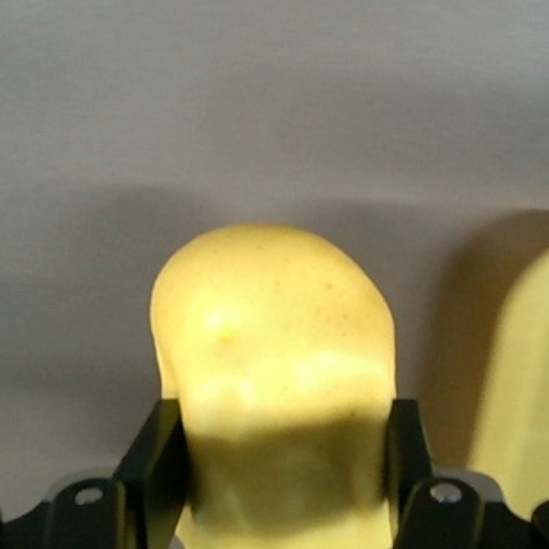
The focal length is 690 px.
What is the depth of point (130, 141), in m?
0.203
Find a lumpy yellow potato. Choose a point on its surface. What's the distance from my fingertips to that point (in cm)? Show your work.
Where the fingertips would meet: at (287, 466), depth ≈ 16.4 cm
Lumpy yellow potato: at (272, 327), depth ≈ 13.6 cm
Ahead = object depth - fingertip depth = 13.6 - 16.4 = -2.8 cm
Right of the fingertips ≈ -0.1 cm
Down from the fingertips ≈ -3.8 cm
Distance = √(ahead² + right² + down²) = √((-2.8)² + (-0.1)² + (-3.8)²) = 4.7 cm
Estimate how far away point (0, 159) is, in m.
0.201
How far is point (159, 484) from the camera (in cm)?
13.1
